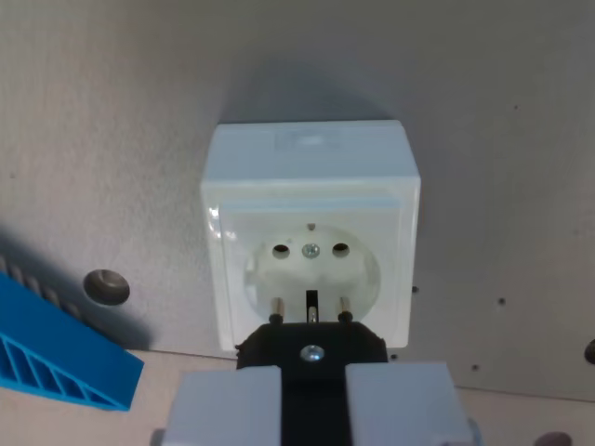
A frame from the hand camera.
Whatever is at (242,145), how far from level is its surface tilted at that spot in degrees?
88
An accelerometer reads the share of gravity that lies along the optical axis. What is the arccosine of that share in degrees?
29
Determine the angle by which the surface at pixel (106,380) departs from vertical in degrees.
2
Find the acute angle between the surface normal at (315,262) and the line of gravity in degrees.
6
